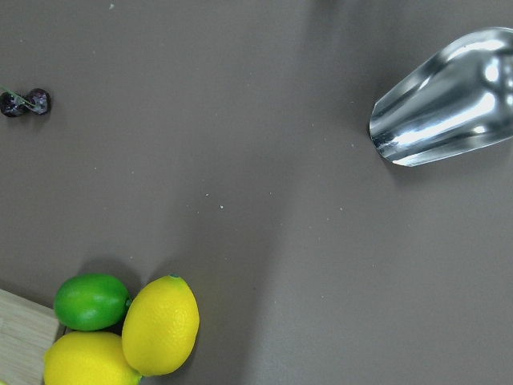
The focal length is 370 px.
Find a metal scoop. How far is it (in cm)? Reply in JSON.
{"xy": [450, 108], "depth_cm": 33.5}
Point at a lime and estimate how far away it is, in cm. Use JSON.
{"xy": [91, 301], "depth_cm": 33.9}
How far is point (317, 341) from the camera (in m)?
0.360
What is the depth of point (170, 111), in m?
0.386
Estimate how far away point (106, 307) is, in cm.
34.2
